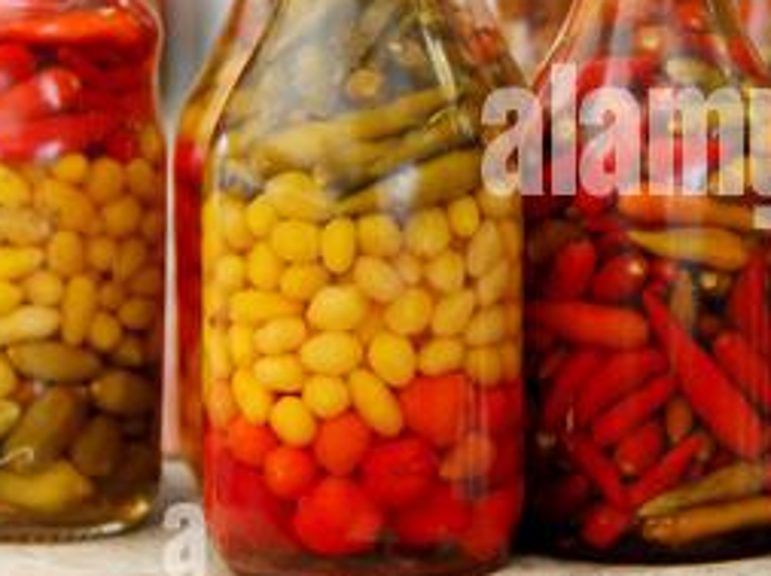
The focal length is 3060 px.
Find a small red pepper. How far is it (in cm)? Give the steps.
Pixel: (708, 385)
Edge pixels: (644, 300), (757, 455)
Size in the image = sqrt((757 - 644)^2 + (455 - 300)^2) = 192 px
True size ≈ 5.2 cm
Depth = focal length * true size / size in the image = 3060 * 5.2 / 192 = 82.9 cm
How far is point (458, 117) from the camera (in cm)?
81.1
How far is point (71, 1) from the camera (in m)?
0.860
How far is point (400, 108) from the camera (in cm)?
80.4
